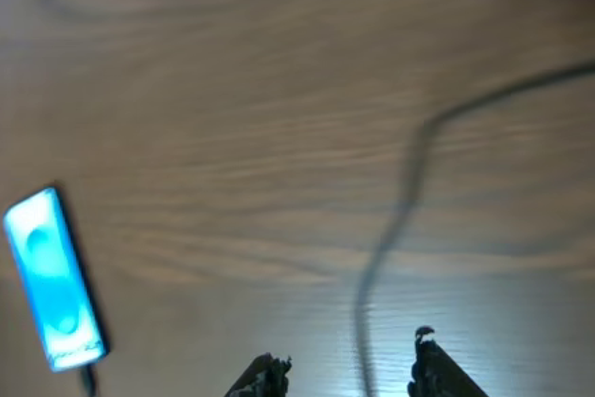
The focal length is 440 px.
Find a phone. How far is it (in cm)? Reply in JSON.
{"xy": [35, 226], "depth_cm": 39.6}
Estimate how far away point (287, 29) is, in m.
0.30
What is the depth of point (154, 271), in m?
0.36
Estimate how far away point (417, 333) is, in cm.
28.6
